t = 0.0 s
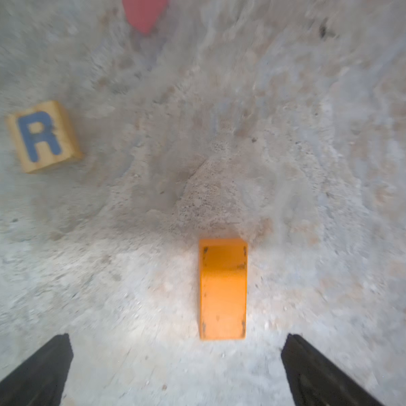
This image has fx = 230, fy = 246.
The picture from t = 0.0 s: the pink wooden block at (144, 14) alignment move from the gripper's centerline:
Left 1.6 cm, up 12.5 cm
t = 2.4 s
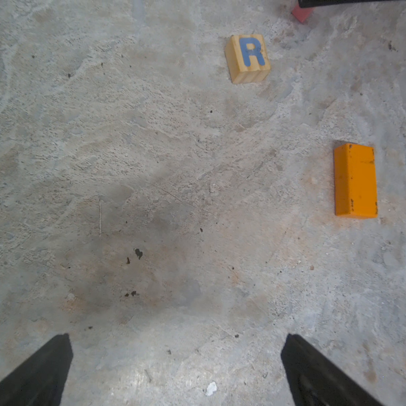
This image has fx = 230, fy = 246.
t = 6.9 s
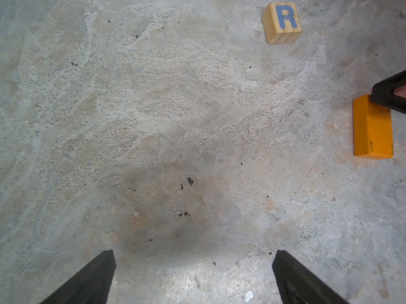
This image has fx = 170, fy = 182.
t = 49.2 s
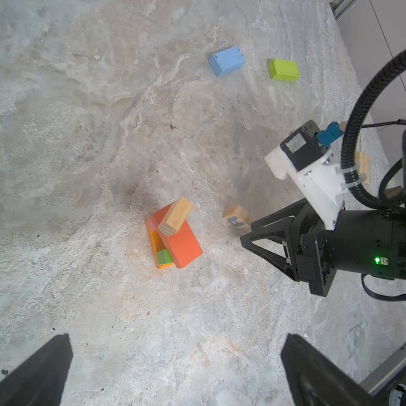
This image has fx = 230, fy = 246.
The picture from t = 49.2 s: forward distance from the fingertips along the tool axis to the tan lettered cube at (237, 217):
21.4 cm
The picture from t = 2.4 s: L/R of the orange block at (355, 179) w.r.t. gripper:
Right
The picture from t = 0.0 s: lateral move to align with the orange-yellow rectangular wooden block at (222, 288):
Right 2.9 cm
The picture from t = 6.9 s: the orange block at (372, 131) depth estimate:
16.5 cm
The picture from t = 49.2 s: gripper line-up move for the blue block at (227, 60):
Right 8.8 cm, up 13.4 cm
